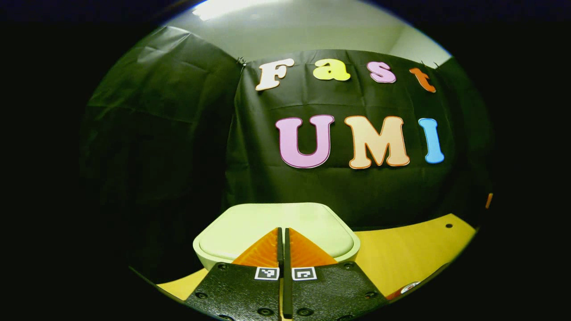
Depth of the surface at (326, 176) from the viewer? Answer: About 0.696 metres
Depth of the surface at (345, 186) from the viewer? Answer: About 0.664 metres
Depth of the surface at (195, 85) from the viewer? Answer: About 0.529 metres
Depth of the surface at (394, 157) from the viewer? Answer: About 0.566 metres
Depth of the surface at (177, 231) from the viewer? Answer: About 0.447 metres
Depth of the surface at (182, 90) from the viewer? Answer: About 0.460 metres
